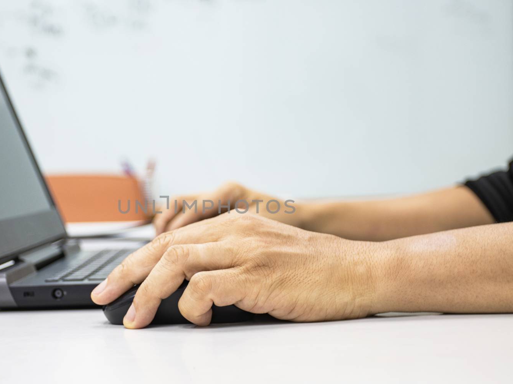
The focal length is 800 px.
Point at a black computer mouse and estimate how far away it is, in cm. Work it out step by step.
Position in the image: (173, 310)
Endpoints: (102, 307), (254, 314)
Size in pixels = √((254 − 102)² + (314 − 307)²) = 152 px
Actual size ≈ 9.2 cm
Distance = focal length × actual size / size in pixels = 800 × 9.2 / 152 = 48.4 cm
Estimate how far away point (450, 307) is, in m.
0.483
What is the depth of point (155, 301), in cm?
47.5
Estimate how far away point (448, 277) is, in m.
0.478
